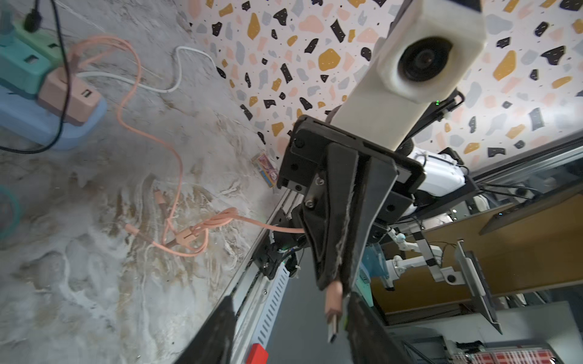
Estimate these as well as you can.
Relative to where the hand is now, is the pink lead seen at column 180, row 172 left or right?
left

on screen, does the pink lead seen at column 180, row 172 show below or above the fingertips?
above

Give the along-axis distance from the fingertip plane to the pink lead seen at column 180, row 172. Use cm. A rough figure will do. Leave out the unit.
29

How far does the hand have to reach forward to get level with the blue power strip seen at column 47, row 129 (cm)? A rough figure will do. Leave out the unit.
17

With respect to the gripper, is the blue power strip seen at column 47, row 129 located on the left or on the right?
left

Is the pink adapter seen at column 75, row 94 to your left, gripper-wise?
yes

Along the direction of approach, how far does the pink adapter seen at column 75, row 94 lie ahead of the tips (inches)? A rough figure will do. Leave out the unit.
7

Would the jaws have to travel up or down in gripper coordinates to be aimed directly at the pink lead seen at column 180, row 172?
down

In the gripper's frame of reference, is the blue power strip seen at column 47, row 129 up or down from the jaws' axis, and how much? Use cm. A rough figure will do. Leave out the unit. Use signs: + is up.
4

